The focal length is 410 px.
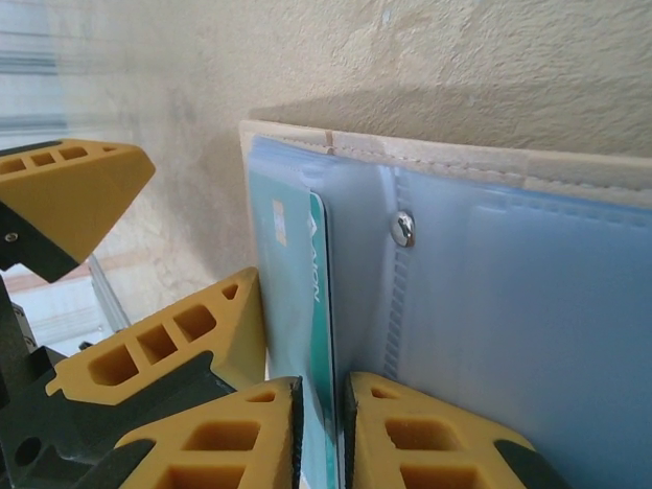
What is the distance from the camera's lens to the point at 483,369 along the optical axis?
0.248ft

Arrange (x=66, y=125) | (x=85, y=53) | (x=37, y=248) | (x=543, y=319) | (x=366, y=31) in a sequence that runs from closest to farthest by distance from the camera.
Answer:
(x=543, y=319)
(x=366, y=31)
(x=37, y=248)
(x=85, y=53)
(x=66, y=125)

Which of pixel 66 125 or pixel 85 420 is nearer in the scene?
pixel 85 420

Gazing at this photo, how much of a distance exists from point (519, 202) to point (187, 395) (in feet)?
0.288

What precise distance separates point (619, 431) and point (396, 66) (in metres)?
0.075

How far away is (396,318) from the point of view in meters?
0.090

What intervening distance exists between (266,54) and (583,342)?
10.8 centimetres

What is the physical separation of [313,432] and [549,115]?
0.087 metres

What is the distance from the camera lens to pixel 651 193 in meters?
0.055

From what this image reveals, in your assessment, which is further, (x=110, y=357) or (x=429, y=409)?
(x=110, y=357)

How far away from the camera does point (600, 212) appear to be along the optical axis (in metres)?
0.058

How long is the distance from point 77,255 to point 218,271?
2.77 inches

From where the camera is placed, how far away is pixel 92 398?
0.097 meters

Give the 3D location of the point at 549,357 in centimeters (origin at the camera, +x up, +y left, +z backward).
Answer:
(-1.8, -3.6, -6.7)

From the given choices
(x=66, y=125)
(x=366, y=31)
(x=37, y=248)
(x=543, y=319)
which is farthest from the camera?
(x=66, y=125)

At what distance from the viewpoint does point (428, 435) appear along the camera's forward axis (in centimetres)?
7.2

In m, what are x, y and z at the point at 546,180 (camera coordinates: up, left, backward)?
(0.010, -0.035, -0.065)

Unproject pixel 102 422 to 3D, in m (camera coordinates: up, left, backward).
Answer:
(-0.041, 0.051, -0.093)

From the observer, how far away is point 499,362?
2.87 inches

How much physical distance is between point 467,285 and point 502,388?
0.063 feet

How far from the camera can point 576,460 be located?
69mm

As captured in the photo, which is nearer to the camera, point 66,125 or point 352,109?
point 352,109

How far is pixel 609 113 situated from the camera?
0.186ft
